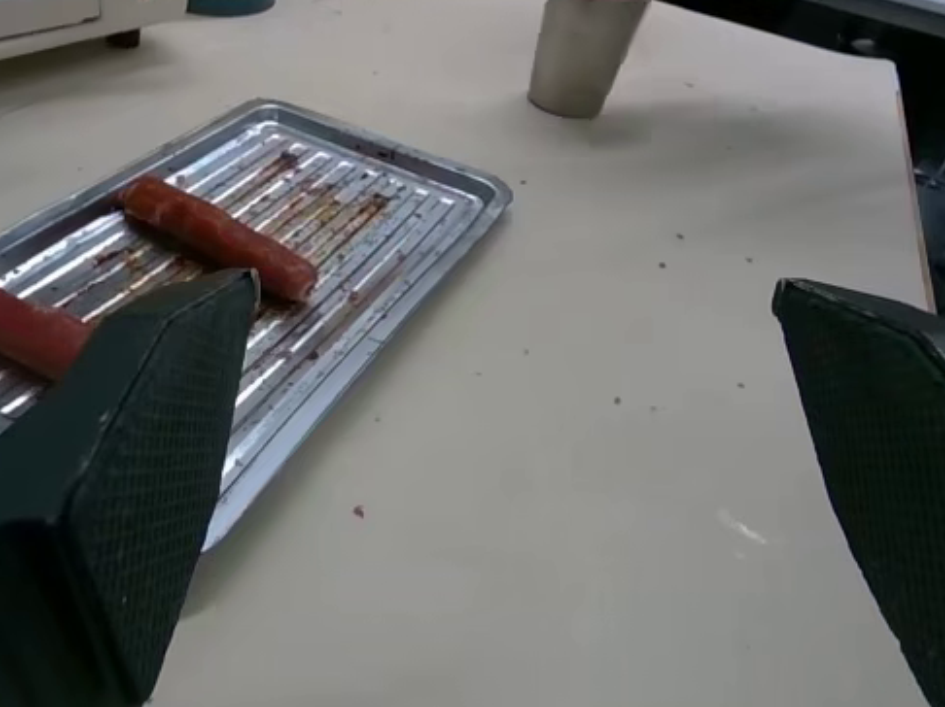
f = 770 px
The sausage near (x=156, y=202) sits 28 centimeters from the camera.
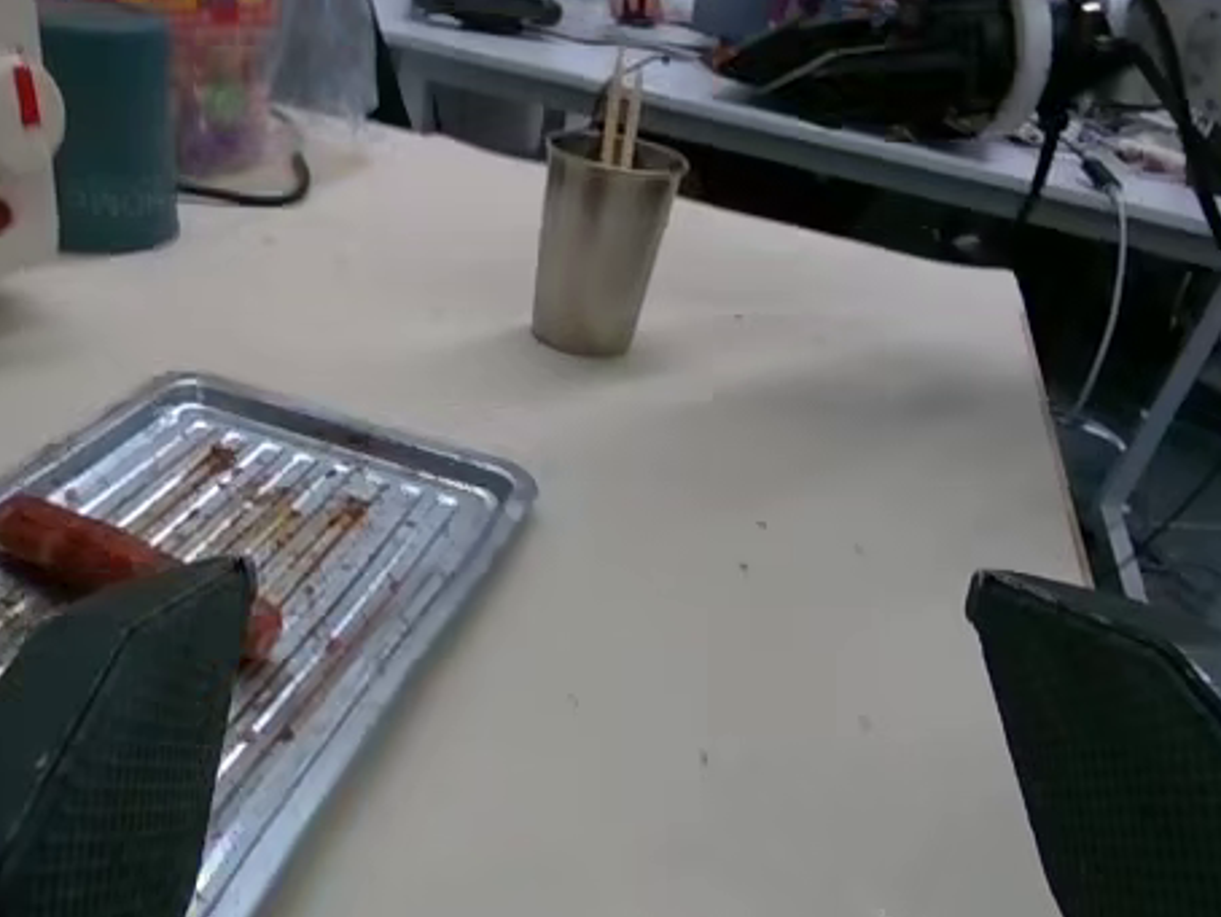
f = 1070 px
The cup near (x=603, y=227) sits 43 centimeters from the camera.
